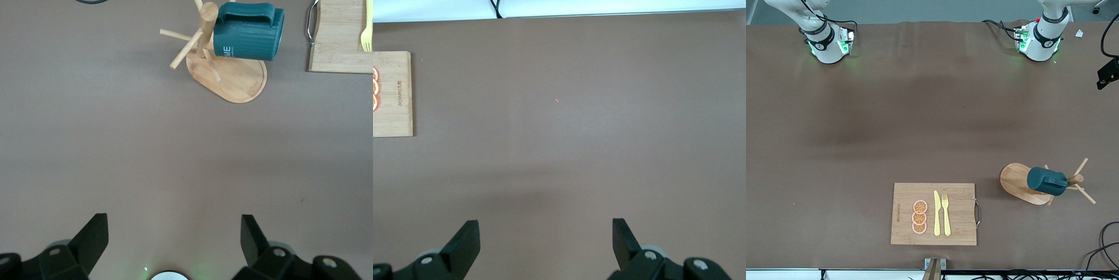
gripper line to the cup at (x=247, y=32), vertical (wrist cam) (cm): up 21.0
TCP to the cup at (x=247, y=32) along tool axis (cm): 18.9
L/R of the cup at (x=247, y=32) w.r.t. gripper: right
